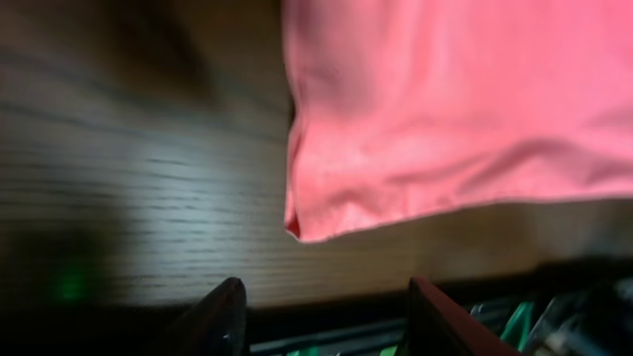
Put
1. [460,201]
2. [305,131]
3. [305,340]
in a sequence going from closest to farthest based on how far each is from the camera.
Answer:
[305,131], [305,340], [460,201]

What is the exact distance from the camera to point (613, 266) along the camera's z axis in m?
0.42

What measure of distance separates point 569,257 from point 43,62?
463mm

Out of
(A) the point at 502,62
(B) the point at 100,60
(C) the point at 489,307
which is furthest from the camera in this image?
(C) the point at 489,307

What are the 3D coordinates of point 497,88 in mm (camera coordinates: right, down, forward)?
(110, -55, 196)

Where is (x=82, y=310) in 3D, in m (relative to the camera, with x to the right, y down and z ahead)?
(-0.120, 0.067, 0.161)

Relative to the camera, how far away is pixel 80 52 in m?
0.12

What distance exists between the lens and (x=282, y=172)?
0.17 metres

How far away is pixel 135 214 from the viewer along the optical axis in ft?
0.49

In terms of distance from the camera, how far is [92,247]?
149mm

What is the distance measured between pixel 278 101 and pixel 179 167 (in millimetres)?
55

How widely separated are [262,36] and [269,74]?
0.02 m

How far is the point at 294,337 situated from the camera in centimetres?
20.8

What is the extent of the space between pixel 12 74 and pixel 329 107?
12.2 centimetres

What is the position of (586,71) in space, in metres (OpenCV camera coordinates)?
(0.185, -0.074, 0.220)

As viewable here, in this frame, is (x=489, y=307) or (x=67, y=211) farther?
(x=489, y=307)

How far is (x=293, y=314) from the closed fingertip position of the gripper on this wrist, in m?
0.14

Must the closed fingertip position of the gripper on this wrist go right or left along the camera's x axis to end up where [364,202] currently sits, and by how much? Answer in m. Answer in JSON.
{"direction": "right", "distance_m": 0.028}

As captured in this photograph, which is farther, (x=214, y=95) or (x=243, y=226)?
(x=243, y=226)

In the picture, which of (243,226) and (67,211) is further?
(243,226)

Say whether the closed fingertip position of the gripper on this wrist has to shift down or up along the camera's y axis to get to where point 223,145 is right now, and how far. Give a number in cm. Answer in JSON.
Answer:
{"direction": "up", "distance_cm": 4.9}

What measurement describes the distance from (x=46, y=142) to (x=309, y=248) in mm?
139

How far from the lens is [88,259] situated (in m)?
0.15

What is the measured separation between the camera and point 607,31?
8.26 inches

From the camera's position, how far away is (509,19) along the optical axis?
177 millimetres

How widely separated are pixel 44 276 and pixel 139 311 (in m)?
0.05

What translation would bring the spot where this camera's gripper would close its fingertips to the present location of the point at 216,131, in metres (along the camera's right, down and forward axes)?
(-0.046, -0.055, 0.051)
